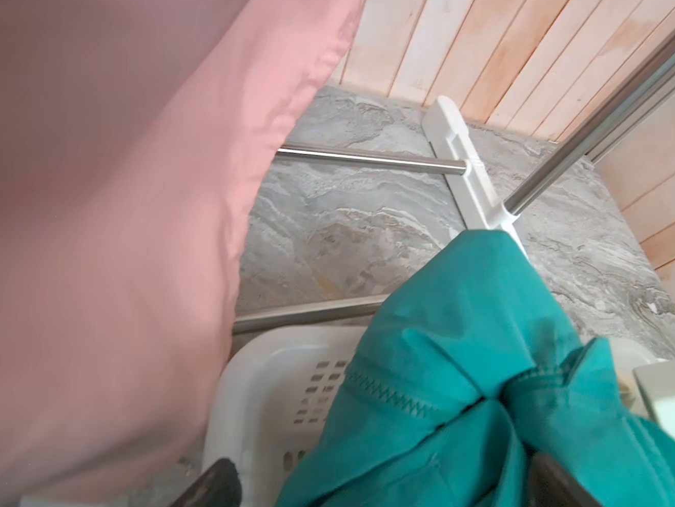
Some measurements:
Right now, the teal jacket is 6.8 cm from the gripper tips.
